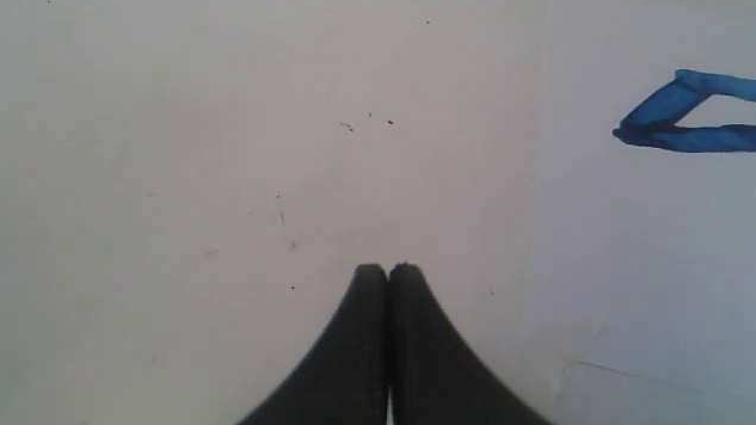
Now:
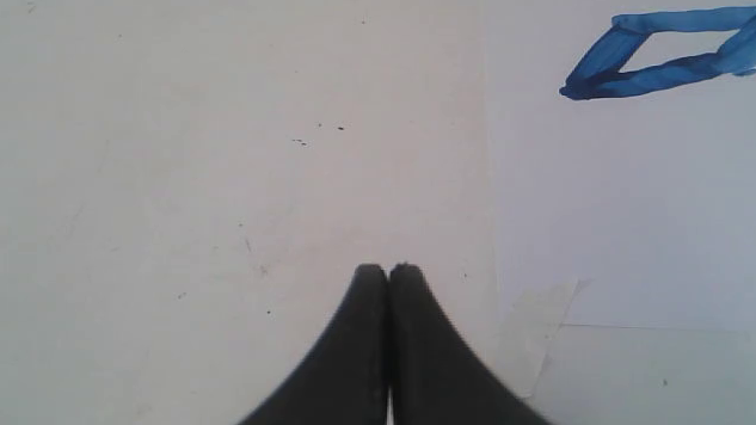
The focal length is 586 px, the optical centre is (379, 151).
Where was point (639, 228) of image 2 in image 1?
[671, 284]
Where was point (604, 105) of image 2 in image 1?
[655, 155]
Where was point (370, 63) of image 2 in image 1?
[428, 65]
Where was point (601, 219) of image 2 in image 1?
[635, 266]
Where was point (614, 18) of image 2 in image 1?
[677, 71]
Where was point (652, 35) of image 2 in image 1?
[712, 96]
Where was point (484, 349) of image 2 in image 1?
[499, 370]
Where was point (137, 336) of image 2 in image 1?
[161, 282]
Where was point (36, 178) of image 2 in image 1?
[85, 108]
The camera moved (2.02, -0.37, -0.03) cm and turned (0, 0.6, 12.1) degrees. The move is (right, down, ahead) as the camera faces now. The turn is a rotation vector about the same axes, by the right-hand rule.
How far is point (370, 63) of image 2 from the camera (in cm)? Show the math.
Same point in image 1: (428, 65)
Lens distortion: small
Corrected for the turn = (428, 65) rotated by (0, -0.6, -12.1) degrees = (403, 57)
Disparity in x = 403 - 370 = 33 px
Pixels from centre = 403 - 379 = 24 px
Depth = (focal length · move right - pixels from centre · move ahead) / disparity = (586 · 2.02 - 24 · (-0.03)) / 33 = (1183.72 - (-0.72)) / 33 = 1184.44 / 33 = 35.9 cm
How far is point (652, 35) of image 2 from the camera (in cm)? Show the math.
Same point in image 1: (712, 96)
Lens distortion: small
Corrected for the turn = (712, 96) rotated by (0, -0.6, -12.1) degrees = (685, 29)
Disparity in x = 685 - 652 = 33 px
Pixels from centre = 685 - 379 = 306 px
Depth = (focal length · move right - pixels from centre · move ahead) / disparity = (586 · 2.02 - 306 · (-0.03)) / 33 = (1183.72 - (-9.18)) / 33 = 1192.9 / 33 = 36.1 cm
